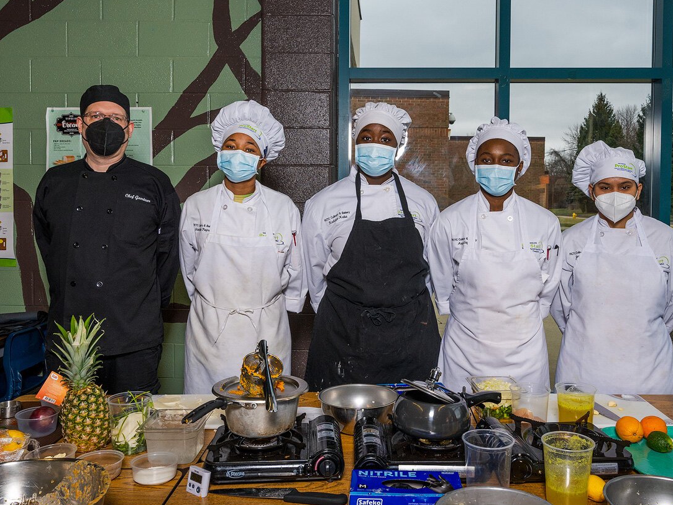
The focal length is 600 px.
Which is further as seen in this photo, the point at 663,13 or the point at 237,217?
the point at 663,13

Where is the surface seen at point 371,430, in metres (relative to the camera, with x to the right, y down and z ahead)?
(0.09, 0.46, 1.53)

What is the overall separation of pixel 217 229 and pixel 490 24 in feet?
8.56

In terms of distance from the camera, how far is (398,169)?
4.39 metres

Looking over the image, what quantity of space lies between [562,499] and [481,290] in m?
1.65

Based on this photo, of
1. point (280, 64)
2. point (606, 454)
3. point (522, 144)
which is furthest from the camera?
point (280, 64)

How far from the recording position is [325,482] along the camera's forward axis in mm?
1507

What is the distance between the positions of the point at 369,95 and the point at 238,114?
1.38m

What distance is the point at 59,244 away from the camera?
9.94 feet

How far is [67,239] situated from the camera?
3.00 metres

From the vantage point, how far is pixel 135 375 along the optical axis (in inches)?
118

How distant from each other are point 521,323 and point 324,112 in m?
2.00

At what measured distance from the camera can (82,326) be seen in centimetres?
176

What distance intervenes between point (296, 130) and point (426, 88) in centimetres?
103

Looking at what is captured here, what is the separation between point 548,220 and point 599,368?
795mm

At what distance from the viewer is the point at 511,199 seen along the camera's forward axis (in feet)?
10.1

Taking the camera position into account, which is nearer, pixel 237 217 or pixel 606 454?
pixel 606 454

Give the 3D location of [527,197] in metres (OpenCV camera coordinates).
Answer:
(1.42, -0.41, 4.37)

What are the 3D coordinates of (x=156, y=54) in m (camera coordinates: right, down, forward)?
(-1.22, -1.35, 4.20)

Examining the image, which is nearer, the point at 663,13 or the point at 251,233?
the point at 251,233

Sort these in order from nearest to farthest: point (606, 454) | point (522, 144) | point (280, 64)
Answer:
1. point (606, 454)
2. point (522, 144)
3. point (280, 64)

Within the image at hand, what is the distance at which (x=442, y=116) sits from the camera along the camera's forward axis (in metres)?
4.35

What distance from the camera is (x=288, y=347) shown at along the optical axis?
3.21 metres
